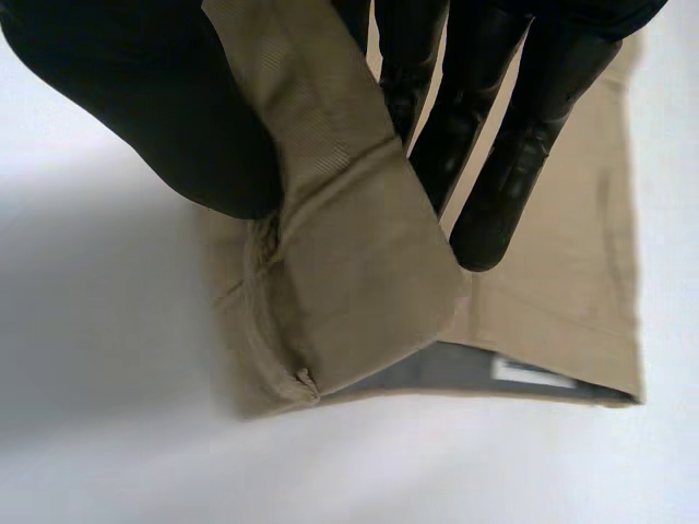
Need depth of the point at (x=642, y=163) from the camera. Measure in cm. Roughly is fine. Just the number. Answer: 45
The point at (x=279, y=417): less than 10 centimetres from camera? (Y/N) Answer: N
how far apart the point at (x=631, y=414) and the point at (x=647, y=159)
Measure in cm. Roughly is fine. Just the number. Answer: 27
What's the depth of the point at (x=631, y=414) in this frame in cm? Roughly is fine. Just the number. Answer: 38
